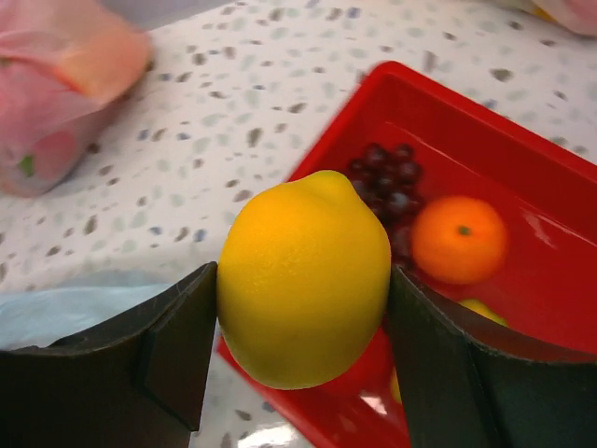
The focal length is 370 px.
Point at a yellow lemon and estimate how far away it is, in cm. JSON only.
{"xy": [305, 260], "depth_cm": 11.6}
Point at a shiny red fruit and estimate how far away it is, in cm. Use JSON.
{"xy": [369, 373], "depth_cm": 28.5}
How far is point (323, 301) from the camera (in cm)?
11.6
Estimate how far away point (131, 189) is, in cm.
44.0
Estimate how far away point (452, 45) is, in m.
0.39
